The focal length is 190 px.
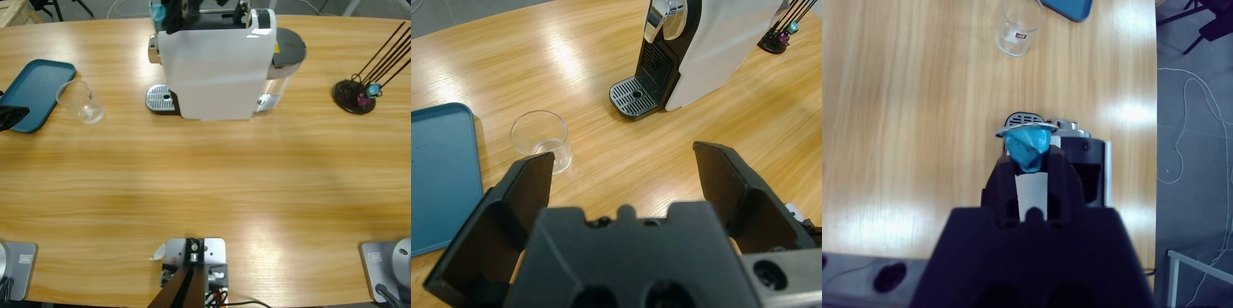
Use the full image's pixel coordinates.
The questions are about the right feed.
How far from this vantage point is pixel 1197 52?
1727 mm

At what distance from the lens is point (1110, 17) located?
463mm

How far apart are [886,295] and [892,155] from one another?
228mm

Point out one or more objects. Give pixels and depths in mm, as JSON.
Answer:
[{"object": "blue capsule", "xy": [1026, 147], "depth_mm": 114}]

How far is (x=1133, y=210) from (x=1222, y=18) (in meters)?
1.519

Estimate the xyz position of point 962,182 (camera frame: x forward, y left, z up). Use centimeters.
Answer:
(34.3, 12.6, -3.5)

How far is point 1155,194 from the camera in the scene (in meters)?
0.501

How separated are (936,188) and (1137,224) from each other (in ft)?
1.532

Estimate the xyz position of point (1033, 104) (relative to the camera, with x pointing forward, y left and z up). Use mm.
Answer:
(391, -2, 121)

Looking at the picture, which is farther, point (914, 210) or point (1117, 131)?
point (1117, 131)

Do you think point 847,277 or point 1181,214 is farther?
point 1181,214

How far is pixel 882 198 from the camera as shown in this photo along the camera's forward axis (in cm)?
30.1

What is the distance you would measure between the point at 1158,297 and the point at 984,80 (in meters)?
2.042

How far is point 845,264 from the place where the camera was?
0.281m

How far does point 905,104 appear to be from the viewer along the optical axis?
314 millimetres

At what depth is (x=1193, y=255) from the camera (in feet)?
5.451

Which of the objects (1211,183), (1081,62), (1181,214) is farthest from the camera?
(1211,183)

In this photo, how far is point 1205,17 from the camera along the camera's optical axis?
1.797 meters
